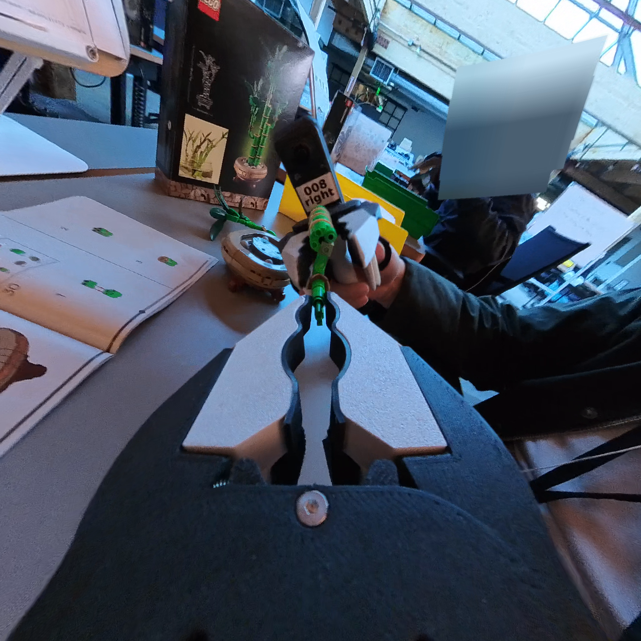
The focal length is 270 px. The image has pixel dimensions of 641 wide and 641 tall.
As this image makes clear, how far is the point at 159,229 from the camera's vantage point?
35.6 cm

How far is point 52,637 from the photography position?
0.04 metres

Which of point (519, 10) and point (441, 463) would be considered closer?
point (441, 463)

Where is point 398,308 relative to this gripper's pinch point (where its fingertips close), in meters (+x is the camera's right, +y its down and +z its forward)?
(0.103, -0.001, 0.201)

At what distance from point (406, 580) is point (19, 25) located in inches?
18.20

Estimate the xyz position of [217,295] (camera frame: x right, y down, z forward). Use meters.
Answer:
(-0.121, -0.029, 0.315)

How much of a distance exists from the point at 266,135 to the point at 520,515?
0.55 meters

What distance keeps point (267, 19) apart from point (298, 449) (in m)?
0.53

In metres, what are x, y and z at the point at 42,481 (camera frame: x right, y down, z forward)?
(-0.150, 0.087, 0.145)

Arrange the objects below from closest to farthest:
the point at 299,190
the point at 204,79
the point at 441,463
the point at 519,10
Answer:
the point at 441,463
the point at 299,190
the point at 204,79
the point at 519,10

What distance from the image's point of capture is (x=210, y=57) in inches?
13.77

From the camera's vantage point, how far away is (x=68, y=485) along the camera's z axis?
14.8 centimetres

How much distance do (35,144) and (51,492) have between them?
468 mm

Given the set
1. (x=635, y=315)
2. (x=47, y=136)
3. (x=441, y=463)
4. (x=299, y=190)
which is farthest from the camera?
(x=47, y=136)

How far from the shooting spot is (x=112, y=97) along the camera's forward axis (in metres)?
1.88

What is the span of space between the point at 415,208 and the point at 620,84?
20.811 ft

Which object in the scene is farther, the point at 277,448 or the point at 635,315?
the point at 635,315

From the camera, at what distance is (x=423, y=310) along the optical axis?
1.144 ft

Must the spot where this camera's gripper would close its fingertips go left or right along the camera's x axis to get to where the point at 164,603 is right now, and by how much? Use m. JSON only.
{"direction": "left", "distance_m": 0.023}

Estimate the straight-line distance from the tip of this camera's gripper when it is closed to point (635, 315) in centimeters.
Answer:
38.6

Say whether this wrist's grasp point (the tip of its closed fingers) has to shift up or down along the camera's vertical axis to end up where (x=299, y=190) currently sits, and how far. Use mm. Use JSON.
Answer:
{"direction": "up", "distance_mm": 121}

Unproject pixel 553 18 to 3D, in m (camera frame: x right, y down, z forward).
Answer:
(3.631, -4.721, 4.200)

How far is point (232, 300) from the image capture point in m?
0.32

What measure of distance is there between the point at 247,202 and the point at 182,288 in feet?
0.99

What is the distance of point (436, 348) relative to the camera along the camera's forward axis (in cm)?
36.8

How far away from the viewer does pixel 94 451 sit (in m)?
0.16

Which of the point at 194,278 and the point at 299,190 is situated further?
the point at 194,278
